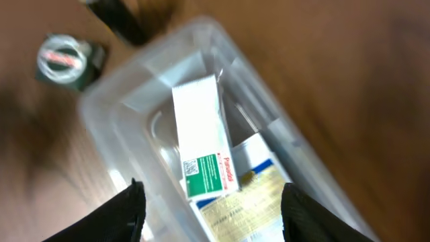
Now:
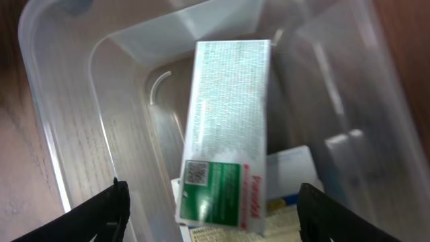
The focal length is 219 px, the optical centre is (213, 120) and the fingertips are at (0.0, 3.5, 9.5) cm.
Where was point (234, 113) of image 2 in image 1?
[204, 124]
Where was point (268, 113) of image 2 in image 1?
[226, 119]
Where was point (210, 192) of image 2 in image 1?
[202, 175]
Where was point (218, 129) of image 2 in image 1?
[196, 137]
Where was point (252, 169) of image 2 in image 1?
[222, 154]
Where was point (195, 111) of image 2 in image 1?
[179, 129]
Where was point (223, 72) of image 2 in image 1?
[192, 101]
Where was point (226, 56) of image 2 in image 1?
[191, 91]
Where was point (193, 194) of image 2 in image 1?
[192, 180]
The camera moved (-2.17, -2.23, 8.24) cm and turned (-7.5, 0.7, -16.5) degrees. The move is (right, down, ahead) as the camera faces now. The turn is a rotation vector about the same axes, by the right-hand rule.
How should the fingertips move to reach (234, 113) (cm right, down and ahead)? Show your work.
Match in image 1: (204, 124)
Lens distortion: small
With the camera's turn undone = (204, 124) rotated by (7.5, -0.7, 16.5) degrees = (205, 92)
Shift in x = 205 - 234 = -29 px
Pixels from centre = 205 - 213 = -8 px
Depth = (focal length * move right - pixels from centre * move ahead) / shift = (219 * (-2.17) - (-8) * 8.24) / (-29) = (-475.23 - (-65.92)) / (-29) = -409.31 / (-29) = 14.1 cm
Right of the camera = (x - centre x) * depth / focal length = (234 - 213) * 14.1 / 219 = 1.4 cm
Down from the camera = (y - centre y) * depth / focal length = (113 - 120) * 14.1 / 219 = -0.5 cm
From the fingertips = (right, down, depth) - fingertips = (1.4, -0.5, 14.1) - (0.0, 3.5, 9.5) = (1.4, -4.0, 4.6) cm
Would closing now pinch that exact spot? no
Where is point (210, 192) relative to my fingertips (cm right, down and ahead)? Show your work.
Match in image 1: (202, 175)
Lens distortion: small
With the camera's turn undone = (202, 175) rotated by (7.5, -0.7, 16.5) degrees = (189, 140)
Shift in y = 140 - 192 = -52 px
Pixels from centre = 140 - 120 = 20 px
Depth = (focal length * move down - pixels from centre * move ahead) / shift = (219 * (-2.23) - 20 * 8.24) / (-52) = (-488.37 - 164.8) / (-52) = -653.17 / (-52) = 12.6 cm
Right of the camera = (x - centre x) * depth / focal length = (210 - 213) * 12.6 / 219 = -0.2 cm
Down from the camera = (y - centre y) * depth / focal length = (192 - 120) * 12.6 / 219 = 4.1 cm
From the fingertips = (right, down, depth) - fingertips = (-0.2, 4.1, 12.6) - (0.0, 3.5, 9.5) = (-0.2, 0.6, 3.1) cm
Would closing now pinch that exact spot? no
